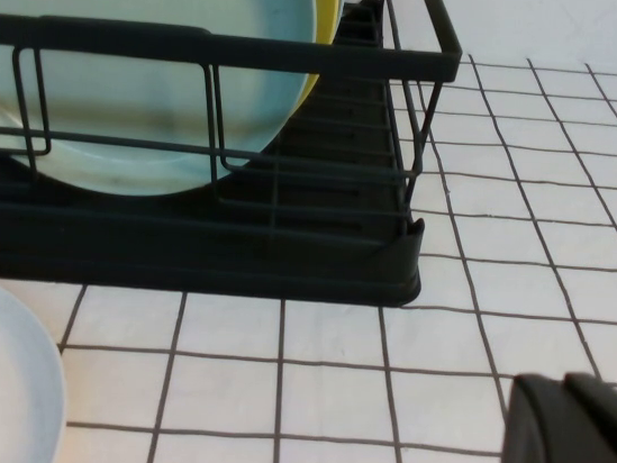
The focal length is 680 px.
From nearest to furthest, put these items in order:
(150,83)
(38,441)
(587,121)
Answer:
(38,441) < (150,83) < (587,121)

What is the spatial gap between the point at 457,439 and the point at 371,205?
0.415ft

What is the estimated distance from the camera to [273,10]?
30.2 cm

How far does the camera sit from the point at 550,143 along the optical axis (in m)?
0.421

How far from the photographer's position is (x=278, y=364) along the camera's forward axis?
27.3 cm

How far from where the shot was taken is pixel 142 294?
292mm

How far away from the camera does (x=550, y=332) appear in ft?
0.993

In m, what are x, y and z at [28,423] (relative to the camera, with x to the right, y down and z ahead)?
(-0.101, 0.069, 0.242)

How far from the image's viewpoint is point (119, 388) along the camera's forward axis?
25.6 centimetres

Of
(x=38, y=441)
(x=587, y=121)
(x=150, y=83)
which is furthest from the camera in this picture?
(x=587, y=121)

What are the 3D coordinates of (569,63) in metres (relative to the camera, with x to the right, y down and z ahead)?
(0.187, -0.121, 0.501)

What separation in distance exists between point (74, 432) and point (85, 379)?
0.022 m

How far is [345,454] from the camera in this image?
24.6 centimetres

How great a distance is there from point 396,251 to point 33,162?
180 millimetres

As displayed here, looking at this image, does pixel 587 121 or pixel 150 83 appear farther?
pixel 587 121

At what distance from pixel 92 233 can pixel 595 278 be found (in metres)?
0.237

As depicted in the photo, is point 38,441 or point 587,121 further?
point 587,121

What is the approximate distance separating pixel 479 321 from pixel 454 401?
47mm

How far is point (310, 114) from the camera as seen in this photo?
15.82 inches

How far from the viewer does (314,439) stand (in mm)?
249

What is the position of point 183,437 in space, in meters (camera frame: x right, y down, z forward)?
(-0.045, 0.074, 0.244)

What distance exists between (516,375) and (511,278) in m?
0.058

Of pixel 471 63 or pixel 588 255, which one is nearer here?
pixel 588 255
